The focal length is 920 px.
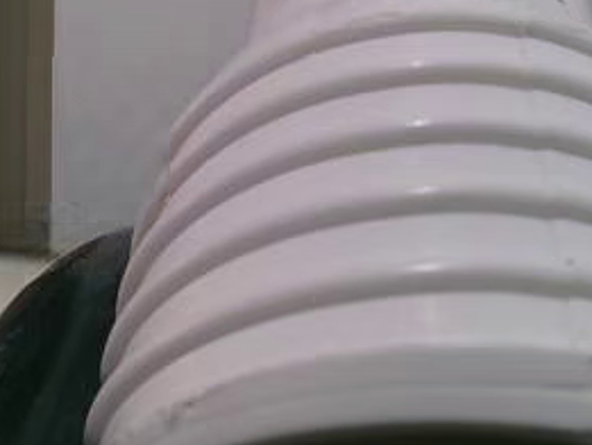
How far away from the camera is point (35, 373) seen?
66mm

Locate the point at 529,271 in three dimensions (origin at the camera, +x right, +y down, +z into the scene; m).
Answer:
(0.013, 0.003, 0.053)

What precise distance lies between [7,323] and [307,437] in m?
0.029

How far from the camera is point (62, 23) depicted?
21.20 inches

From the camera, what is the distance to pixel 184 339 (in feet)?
0.190

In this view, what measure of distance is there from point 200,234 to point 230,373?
1.1cm

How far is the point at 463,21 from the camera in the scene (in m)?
0.062

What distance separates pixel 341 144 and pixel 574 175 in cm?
1.5

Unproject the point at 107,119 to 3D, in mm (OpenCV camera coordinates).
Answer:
(-112, -62, 544)

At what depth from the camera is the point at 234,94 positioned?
67mm

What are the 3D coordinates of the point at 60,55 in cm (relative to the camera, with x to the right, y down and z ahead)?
(-14.1, -10.0, 54.3)

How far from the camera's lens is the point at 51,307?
0.232ft

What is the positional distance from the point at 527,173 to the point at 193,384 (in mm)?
24

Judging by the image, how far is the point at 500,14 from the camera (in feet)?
0.204

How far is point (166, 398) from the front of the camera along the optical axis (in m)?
0.057

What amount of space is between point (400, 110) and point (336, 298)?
1.3cm

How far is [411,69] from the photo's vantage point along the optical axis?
6.0cm
